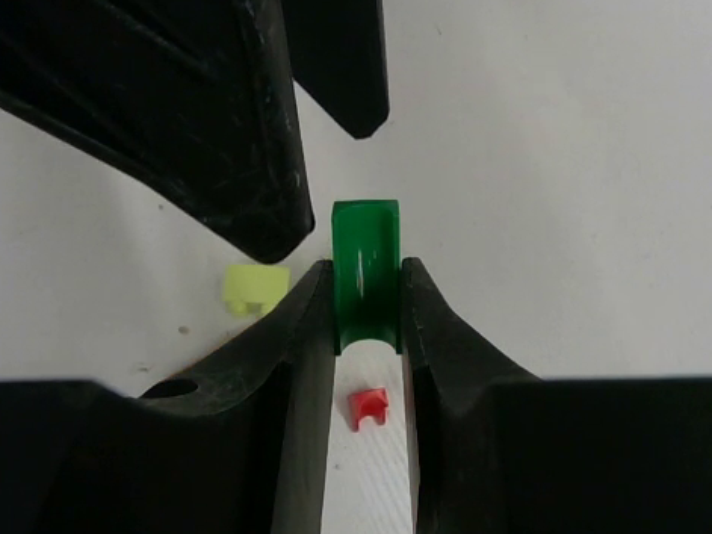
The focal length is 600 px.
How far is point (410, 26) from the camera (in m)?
0.408
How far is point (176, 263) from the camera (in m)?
0.326
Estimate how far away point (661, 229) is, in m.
0.394
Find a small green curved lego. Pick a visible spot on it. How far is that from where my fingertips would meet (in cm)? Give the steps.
Where the fingertips would meet: pixel (370, 273), depth ≈ 14.9 cm
Small green curved lego: pixel (366, 265), depth ≈ 14.3 cm
Ahead = object depth - fingertip depth = 14.3 - 14.9 = -0.6 cm
Right of the fingertips ≈ -0.1 cm
Down from the fingertips ≈ -0.3 cm
Total distance = sqrt(ahead^2 + right^2 + down^2) = sqrt((-0.6)^2 + (-0.1)^2 + (-0.3)^2) = 0.7 cm
